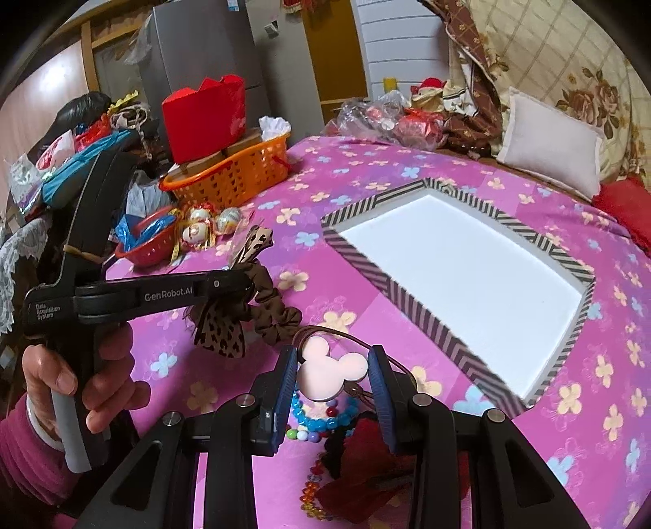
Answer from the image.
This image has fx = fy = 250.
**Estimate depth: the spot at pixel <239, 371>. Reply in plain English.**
The depth is 0.235 meters.

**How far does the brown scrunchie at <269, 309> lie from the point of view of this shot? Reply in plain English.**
I'd say 0.217 meters.

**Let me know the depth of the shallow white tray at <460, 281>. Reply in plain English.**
Somewhere near 0.265 meters.

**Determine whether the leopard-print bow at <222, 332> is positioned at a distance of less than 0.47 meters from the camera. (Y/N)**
Y

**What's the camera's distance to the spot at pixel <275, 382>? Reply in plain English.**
The camera is 0.089 meters from the spot at pixel <275, 382>.

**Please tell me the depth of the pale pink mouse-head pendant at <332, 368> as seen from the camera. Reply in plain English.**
The camera is 0.118 meters from the pale pink mouse-head pendant at <332, 368>.

